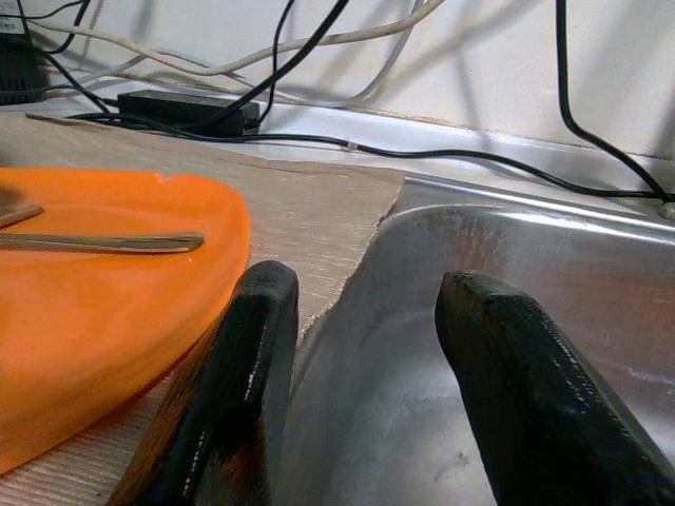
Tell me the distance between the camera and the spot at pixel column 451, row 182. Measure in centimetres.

35.4 cm or so.

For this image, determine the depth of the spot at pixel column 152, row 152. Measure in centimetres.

The camera is 33.6 cm from the spot at pixel column 152, row 152.

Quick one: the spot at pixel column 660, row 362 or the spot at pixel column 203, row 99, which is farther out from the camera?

The spot at pixel column 203, row 99 lies farther out.

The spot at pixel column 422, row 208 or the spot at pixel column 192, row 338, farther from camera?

That would be the spot at pixel column 422, row 208.

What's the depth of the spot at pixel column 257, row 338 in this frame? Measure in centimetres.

The spot at pixel column 257, row 338 sits about 6.7 cm away.

